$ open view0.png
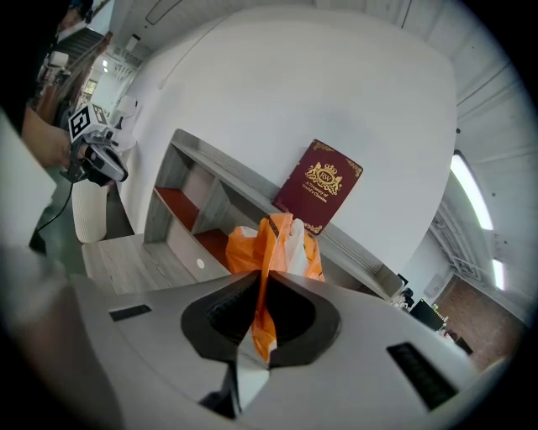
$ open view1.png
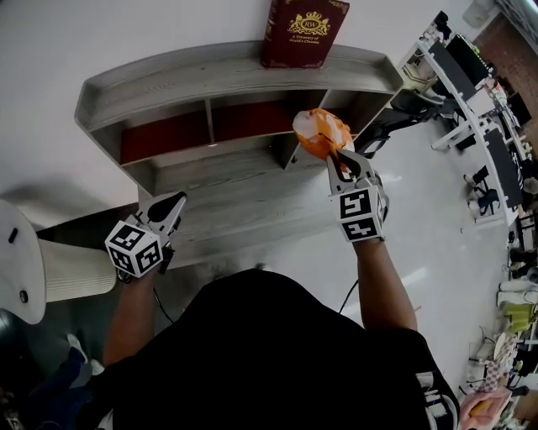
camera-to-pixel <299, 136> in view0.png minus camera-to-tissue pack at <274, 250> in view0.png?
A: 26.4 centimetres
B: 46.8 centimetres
A

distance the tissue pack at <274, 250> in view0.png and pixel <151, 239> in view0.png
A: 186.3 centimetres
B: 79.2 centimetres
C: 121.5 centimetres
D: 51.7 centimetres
B

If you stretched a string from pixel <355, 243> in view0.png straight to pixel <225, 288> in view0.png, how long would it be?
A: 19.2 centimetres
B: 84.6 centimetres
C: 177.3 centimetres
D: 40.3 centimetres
D

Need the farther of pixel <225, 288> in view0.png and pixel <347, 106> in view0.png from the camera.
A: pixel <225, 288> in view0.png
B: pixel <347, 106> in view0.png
B

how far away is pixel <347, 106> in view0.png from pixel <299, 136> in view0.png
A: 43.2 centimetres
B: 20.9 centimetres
B

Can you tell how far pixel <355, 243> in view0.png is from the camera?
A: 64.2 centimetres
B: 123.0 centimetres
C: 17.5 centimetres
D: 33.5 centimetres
D

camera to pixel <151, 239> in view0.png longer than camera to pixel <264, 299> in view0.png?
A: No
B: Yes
B

